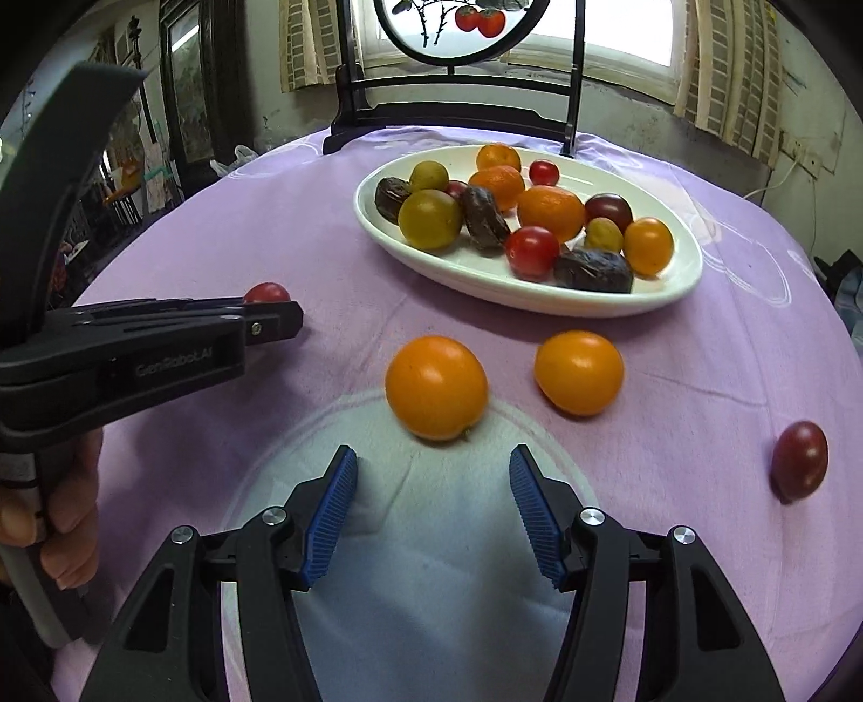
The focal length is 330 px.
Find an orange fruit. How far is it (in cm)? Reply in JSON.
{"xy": [436, 383], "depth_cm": 11.5}
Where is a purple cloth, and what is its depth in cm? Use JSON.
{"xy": [693, 410], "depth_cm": 13.2}
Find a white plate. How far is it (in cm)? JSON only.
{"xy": [459, 269], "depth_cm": 13.8}
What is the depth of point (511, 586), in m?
0.095
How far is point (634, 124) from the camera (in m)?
0.647
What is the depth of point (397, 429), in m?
0.135
